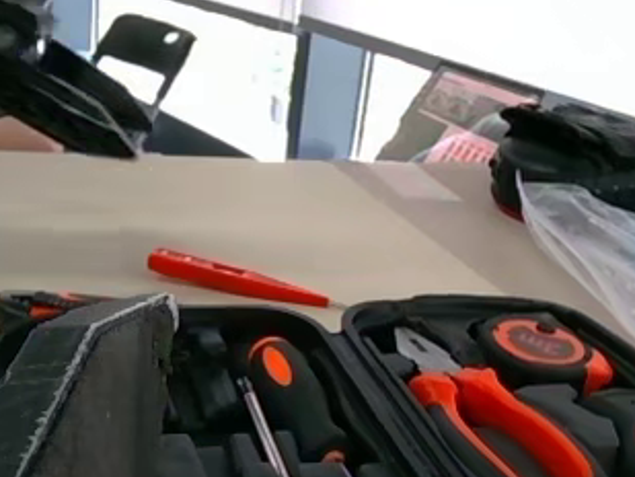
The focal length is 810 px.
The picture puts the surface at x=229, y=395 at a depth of 32.5 cm.
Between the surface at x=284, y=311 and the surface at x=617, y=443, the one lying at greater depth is the surface at x=284, y=311.
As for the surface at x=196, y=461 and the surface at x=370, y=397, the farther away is the surface at x=370, y=397.
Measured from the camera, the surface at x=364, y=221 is 62.0 cm away.
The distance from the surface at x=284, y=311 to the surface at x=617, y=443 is 15.6 cm.
